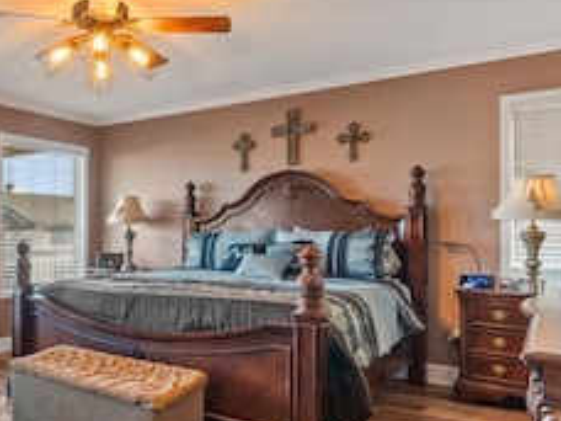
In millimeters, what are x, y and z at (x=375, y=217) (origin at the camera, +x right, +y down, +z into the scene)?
(628, 68, 4859)

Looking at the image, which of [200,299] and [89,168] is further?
[89,168]

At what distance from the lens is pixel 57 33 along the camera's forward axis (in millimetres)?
3526

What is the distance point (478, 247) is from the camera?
4700mm

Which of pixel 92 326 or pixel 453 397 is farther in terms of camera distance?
pixel 453 397

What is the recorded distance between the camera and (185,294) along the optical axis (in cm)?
309

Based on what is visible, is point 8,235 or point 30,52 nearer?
point 30,52

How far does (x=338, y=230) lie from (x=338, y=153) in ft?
2.07

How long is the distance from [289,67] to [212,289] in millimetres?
2066

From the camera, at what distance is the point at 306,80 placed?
5.08 m

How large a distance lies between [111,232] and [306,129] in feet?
7.67

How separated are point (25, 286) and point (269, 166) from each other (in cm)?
253

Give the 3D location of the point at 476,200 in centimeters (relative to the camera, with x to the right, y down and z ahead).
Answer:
(127, -5, 472)

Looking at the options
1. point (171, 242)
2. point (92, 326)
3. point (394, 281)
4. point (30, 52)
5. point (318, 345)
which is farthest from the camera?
point (171, 242)

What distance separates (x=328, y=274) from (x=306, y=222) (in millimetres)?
587

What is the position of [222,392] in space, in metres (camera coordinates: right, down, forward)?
(-0.31, 0.90, 2.89)

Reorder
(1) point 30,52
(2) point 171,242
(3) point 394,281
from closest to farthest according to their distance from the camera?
(1) point 30,52 → (3) point 394,281 → (2) point 171,242

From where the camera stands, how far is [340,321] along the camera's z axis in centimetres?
313

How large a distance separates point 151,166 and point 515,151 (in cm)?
308

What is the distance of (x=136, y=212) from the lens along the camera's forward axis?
5.57m

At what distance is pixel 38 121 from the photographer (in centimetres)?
530

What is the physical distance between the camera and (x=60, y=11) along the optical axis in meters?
3.08

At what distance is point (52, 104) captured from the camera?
5.30m
